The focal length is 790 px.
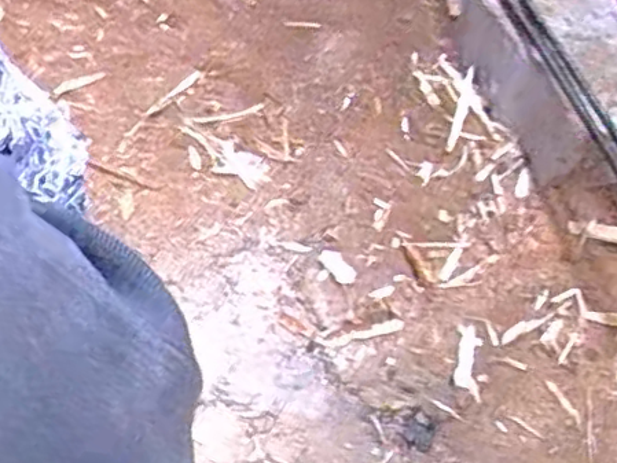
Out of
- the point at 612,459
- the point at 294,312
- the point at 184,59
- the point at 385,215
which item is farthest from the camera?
the point at 184,59

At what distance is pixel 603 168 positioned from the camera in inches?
25.80

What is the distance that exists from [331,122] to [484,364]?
0.865 ft

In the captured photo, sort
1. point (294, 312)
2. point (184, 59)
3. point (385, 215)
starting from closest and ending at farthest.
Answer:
point (294, 312), point (385, 215), point (184, 59)

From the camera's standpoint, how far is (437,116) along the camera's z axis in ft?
2.388

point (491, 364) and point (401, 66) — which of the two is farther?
point (401, 66)

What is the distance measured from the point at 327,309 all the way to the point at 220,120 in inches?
8.63

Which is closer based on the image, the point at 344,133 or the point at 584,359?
the point at 584,359

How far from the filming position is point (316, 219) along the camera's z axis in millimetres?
641

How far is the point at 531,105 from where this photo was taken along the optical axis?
697mm

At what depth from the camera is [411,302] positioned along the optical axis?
0.595 metres

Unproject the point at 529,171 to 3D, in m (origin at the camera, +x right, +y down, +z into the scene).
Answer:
(0.194, -0.053, 0.685)

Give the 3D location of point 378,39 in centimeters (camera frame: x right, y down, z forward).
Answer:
(7.1, -19.5, 79.9)

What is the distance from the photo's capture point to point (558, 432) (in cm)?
53.3

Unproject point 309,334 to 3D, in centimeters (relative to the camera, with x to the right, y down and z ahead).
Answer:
(0.1, 7.6, 57.7)

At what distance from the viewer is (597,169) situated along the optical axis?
65.5 cm

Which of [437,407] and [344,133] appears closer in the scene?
[437,407]

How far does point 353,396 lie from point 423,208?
187mm

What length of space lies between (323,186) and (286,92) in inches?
4.45

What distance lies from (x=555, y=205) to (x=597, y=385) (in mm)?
167

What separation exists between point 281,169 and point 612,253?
0.933 ft

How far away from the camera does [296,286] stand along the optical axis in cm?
60.2

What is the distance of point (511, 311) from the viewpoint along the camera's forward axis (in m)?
0.596
